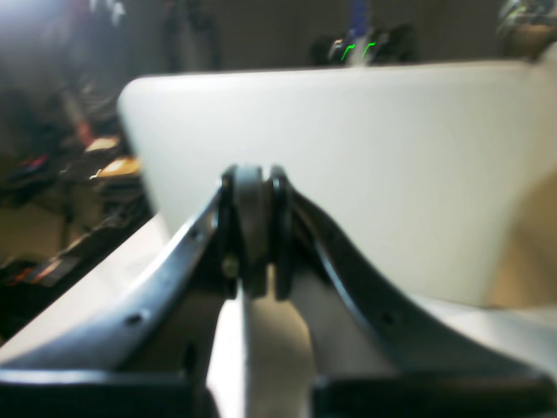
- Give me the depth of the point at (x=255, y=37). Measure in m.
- 1.118 meters
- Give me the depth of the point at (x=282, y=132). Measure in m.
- 0.569 meters
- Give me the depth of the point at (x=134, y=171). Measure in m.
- 1.199 meters
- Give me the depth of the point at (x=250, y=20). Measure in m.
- 1.094 meters
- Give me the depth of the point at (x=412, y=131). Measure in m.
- 0.507 meters
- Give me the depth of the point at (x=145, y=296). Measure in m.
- 0.062 meters
